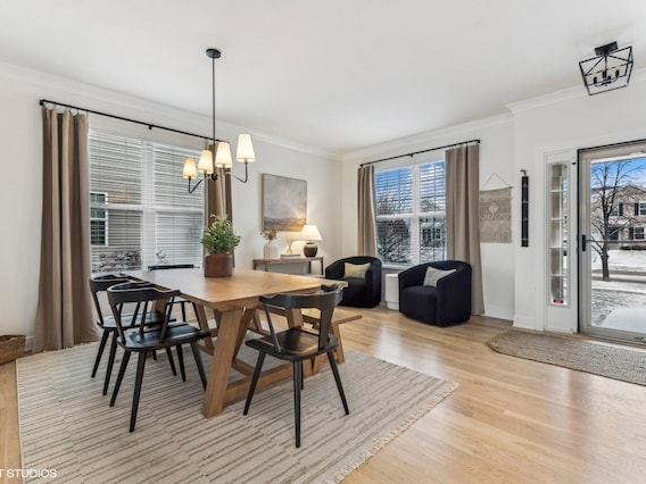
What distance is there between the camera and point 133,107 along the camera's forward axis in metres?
3.82

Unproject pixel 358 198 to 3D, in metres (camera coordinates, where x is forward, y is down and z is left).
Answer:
(5.94, -0.77, -0.64)

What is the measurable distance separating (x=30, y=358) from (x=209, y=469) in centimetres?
248

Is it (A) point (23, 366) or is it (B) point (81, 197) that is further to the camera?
(B) point (81, 197)

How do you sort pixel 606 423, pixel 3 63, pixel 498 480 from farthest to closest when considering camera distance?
pixel 3 63, pixel 606 423, pixel 498 480

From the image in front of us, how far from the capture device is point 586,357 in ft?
9.59

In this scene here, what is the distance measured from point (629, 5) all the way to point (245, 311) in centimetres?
341

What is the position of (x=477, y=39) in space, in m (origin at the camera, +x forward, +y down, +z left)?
(2.62, -1.59, -1.21)

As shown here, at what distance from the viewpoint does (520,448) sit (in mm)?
1713

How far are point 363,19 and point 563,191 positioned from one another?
115 inches

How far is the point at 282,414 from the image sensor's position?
80.8 inches

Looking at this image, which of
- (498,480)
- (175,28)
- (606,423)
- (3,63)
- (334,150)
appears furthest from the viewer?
(334,150)

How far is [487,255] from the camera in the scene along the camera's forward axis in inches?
176

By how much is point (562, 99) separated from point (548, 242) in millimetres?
1563

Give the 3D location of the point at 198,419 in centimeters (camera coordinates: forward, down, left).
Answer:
(200, 106, 74)

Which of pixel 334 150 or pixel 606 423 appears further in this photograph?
pixel 334 150

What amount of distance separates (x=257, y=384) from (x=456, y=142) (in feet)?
13.8

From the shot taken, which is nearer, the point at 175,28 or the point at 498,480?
the point at 498,480

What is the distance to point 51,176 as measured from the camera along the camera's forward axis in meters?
3.23

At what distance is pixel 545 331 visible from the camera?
12.3 ft

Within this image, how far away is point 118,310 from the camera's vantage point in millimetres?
2043

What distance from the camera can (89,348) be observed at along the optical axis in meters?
3.24

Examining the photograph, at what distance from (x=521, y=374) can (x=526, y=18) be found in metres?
2.64
